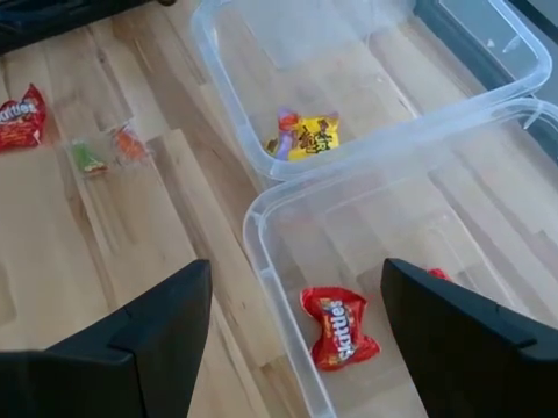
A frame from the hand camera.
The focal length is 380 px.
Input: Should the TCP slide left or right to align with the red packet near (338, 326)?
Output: I'd say right.
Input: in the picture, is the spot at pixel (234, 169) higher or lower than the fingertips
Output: In the picture, the spot at pixel (234, 169) appears higher than the fingertips.
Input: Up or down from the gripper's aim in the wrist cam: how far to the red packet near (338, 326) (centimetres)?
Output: Jog 16.5 cm down.
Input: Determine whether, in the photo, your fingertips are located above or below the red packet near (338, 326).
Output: The fingertips appear above the red packet near (338, 326) in the photo.
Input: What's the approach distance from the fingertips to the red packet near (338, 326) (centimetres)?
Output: 18.9 cm more.
